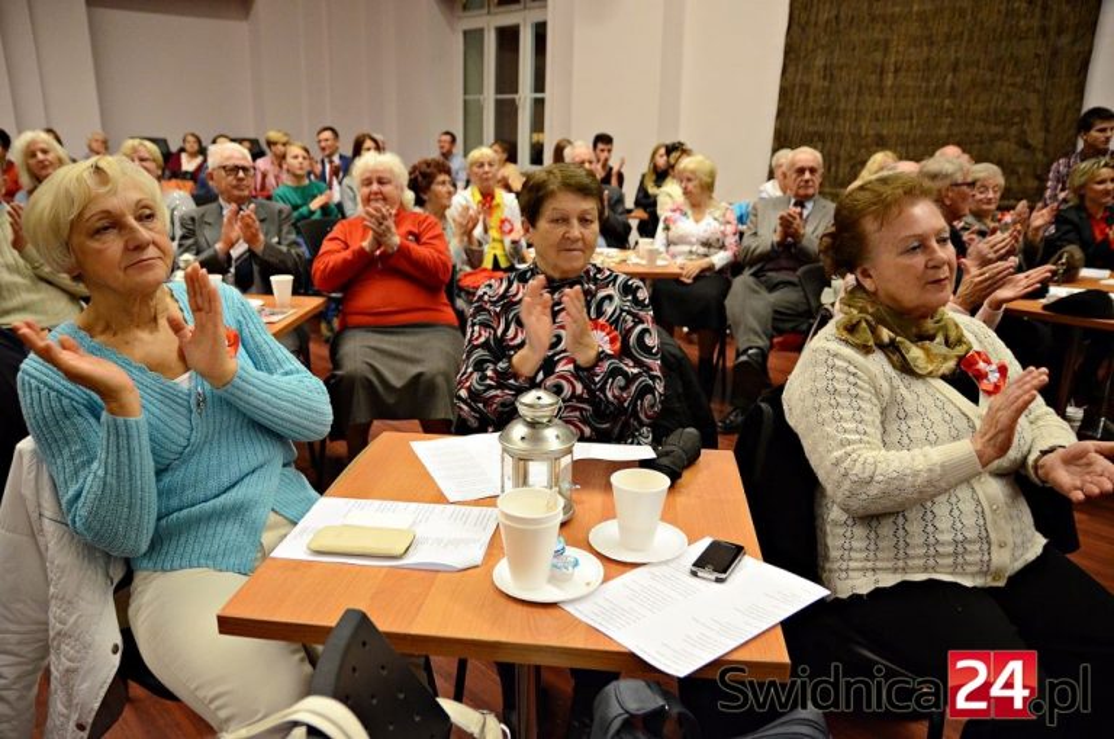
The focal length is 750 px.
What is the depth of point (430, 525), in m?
1.234
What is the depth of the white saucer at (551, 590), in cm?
107.3
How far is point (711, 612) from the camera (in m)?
1.034
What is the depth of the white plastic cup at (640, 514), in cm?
115.5
